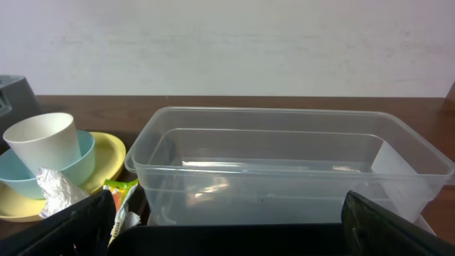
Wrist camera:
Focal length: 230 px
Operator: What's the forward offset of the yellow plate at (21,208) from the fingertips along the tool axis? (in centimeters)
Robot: The yellow plate at (21,208): 14.8 cm.
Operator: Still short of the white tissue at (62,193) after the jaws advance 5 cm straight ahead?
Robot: yes
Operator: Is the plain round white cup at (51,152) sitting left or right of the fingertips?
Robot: Left, that's it.
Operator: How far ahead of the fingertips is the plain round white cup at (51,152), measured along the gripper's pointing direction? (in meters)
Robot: 0.176 m.
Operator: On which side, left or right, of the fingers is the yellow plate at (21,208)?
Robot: left
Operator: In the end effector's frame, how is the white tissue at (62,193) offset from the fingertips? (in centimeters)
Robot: Measured from the fingertips in the end effector's frame, the white tissue at (62,193) lies 17.7 cm to the left, 9.7 cm down and 12.2 cm forward.
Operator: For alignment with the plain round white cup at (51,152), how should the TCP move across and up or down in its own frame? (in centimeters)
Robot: It's 22.1 cm to the left and 7.8 cm down in the gripper's frame.
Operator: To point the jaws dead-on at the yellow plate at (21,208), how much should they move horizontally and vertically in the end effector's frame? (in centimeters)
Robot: The alignment correction needed for the yellow plate at (21,208) in the gripper's frame is 26.0 cm to the left and 14.4 cm down.
